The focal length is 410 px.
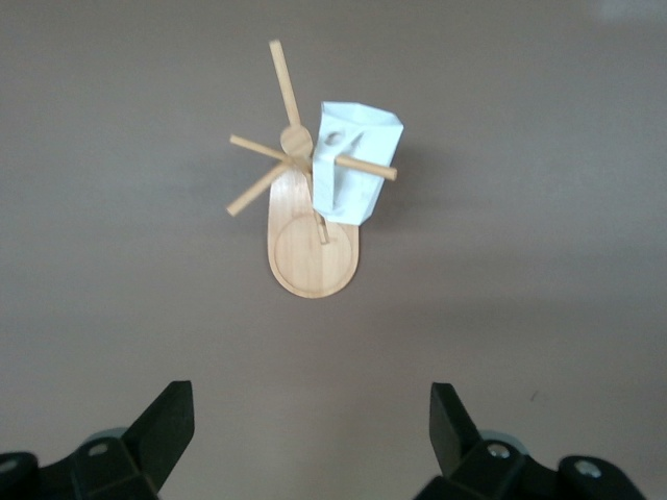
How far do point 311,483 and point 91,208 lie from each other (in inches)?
22.34

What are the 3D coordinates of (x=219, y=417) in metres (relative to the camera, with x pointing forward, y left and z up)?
(0.657, 0.192, -0.266)

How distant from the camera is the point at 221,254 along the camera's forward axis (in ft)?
2.067

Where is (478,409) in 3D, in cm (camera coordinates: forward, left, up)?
(65.4, -23.1, -25.3)

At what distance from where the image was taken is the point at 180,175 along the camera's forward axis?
24.32 inches

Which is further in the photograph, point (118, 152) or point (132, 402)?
point (132, 402)

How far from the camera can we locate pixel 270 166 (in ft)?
2.022

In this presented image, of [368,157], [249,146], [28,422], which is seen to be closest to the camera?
[368,157]

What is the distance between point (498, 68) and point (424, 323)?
40.5 centimetres

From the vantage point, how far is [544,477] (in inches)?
4.01

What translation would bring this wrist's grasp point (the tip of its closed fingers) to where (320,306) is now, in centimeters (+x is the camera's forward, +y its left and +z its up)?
(47.3, 1.5, -2.0)

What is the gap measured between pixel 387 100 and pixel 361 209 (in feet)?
0.911

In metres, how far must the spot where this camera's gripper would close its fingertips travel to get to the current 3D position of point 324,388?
0.511

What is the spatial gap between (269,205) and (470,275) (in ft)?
1.083

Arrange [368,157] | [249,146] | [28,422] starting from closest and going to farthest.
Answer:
[368,157]
[249,146]
[28,422]

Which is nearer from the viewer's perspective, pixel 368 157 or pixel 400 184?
pixel 368 157

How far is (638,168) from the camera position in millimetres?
615

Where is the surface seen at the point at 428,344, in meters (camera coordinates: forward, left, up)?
(0.643, -0.147, -0.143)

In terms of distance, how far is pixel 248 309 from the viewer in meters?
0.638

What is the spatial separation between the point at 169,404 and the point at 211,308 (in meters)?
0.530

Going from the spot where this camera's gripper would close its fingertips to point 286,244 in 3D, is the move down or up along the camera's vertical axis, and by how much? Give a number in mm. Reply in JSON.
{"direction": "up", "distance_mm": 78}

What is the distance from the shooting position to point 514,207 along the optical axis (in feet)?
2.042

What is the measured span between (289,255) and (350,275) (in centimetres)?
9.9

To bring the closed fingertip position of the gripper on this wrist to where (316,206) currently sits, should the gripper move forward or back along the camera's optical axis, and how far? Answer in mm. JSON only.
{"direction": "forward", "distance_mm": 233}

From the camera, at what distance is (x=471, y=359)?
2.117 feet

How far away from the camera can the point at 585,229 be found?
24.60 inches
